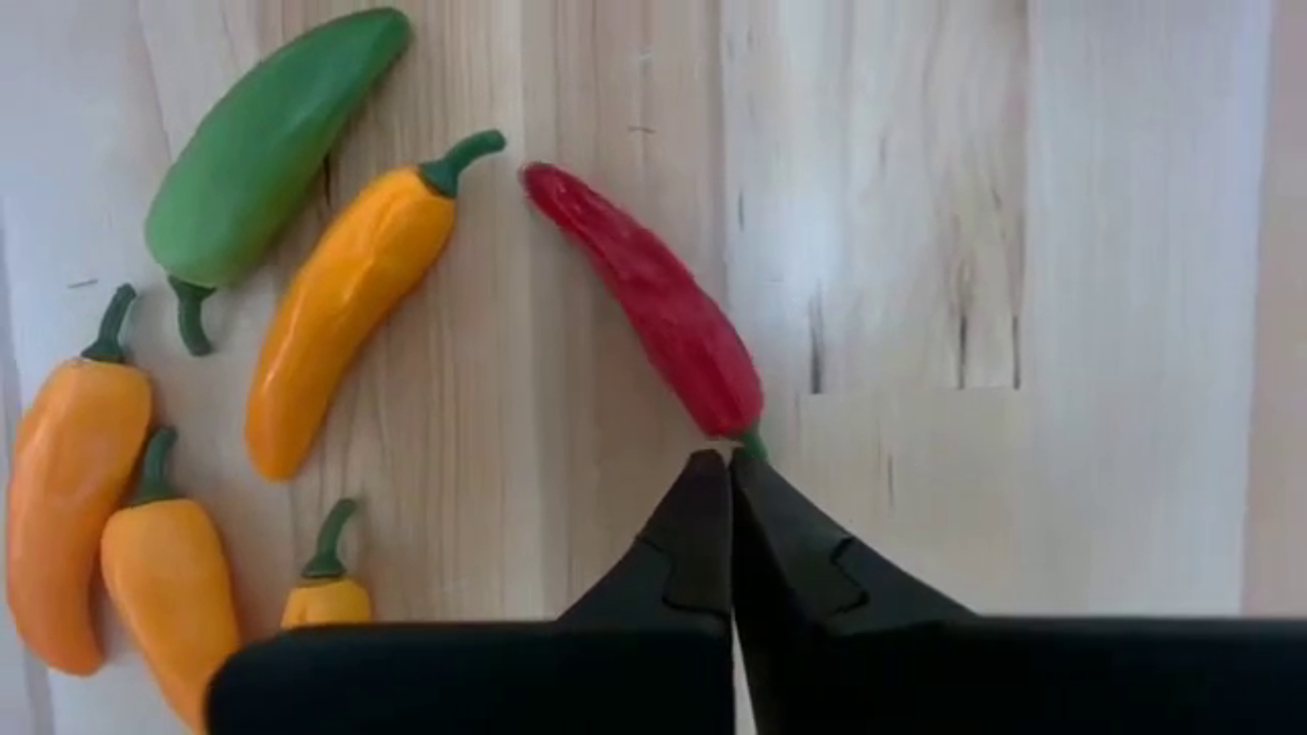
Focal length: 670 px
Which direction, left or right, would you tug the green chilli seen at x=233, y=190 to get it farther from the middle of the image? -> left
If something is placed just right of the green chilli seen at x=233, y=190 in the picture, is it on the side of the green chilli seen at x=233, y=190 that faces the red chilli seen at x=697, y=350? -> yes
